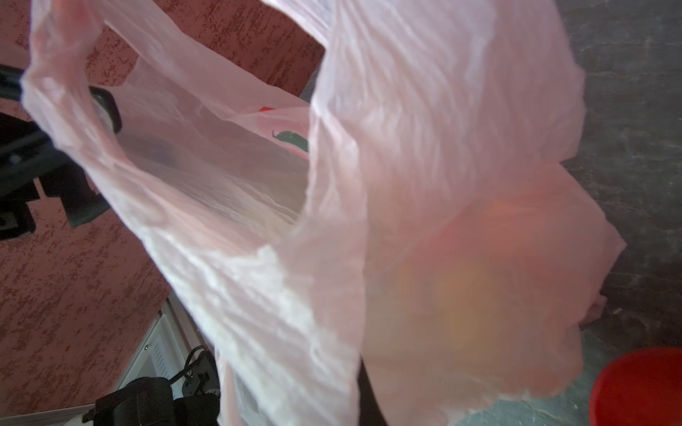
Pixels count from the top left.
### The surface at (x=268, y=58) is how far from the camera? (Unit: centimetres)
57.2

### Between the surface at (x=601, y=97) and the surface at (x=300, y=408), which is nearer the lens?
surface at (x=300, y=408)

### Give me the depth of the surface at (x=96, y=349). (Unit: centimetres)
49.0

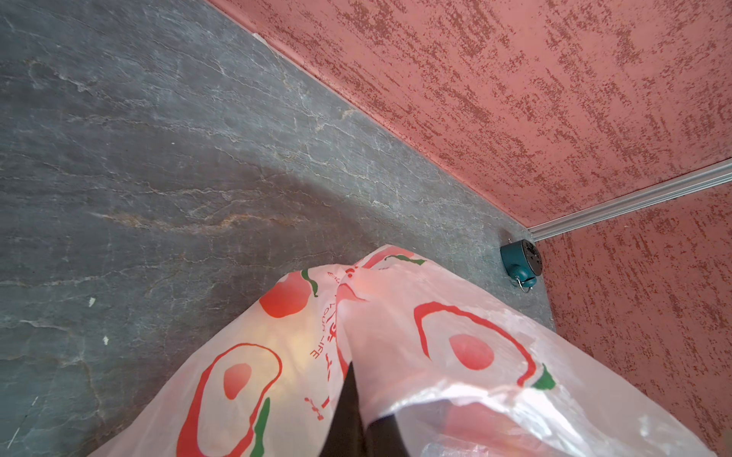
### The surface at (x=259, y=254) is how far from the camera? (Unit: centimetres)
27.9

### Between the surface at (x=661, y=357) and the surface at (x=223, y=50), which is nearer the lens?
surface at (x=223, y=50)

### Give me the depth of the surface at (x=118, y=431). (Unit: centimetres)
18.1

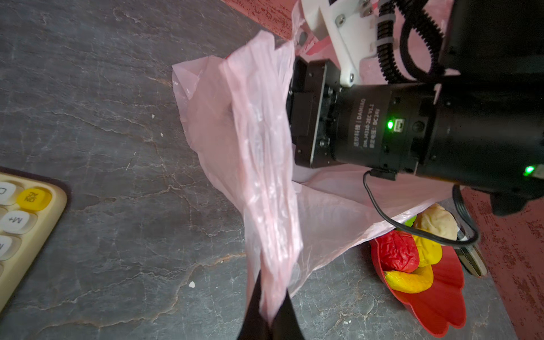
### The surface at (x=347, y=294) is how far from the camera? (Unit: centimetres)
29.5

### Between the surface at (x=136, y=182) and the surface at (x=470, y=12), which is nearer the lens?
surface at (x=470, y=12)

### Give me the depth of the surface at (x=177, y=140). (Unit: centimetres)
27.1

